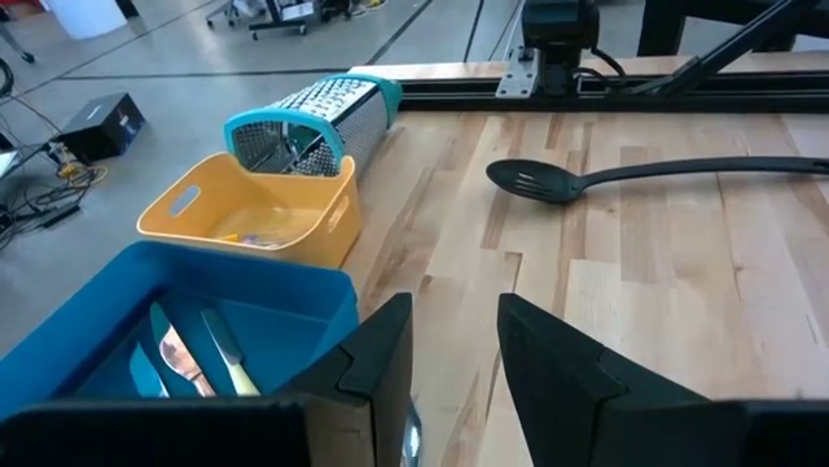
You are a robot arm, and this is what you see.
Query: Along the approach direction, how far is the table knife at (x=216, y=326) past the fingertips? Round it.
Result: Estimated 24 cm.
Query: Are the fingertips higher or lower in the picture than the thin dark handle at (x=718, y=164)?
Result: The fingertips are lower in the picture.
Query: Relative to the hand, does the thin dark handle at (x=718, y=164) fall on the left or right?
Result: Right, judging by the image.
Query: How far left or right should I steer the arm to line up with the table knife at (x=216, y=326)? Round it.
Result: Something like 20 cm left.
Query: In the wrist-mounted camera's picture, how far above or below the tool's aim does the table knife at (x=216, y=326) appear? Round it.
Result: Move 16 cm down.
